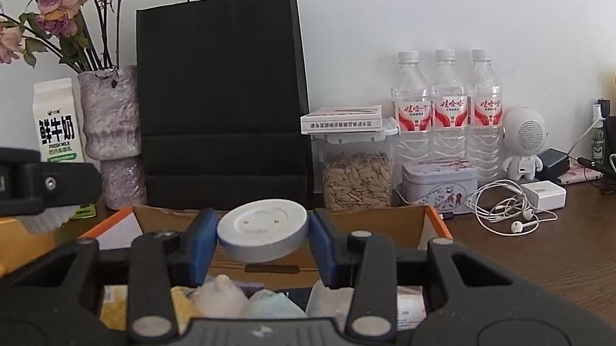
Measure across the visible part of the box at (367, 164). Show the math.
Real size ~ 10.8 cm
Endpoints: (319, 173), (395, 160)
Size in the image = sqrt((395 - 319)**2 + (173 - 160)**2) = 77 px
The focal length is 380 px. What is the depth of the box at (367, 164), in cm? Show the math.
Distance from the camera = focal length * real size / size in the image = 380 * 10.8 / 77 = 53.3 cm
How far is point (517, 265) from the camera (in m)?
0.305
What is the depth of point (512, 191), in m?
0.454
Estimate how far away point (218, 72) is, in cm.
52.3
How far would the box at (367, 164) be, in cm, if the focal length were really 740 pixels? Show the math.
Distance from the camera = focal length * real size / size in the image = 740 * 10.8 / 77 = 103.8 cm
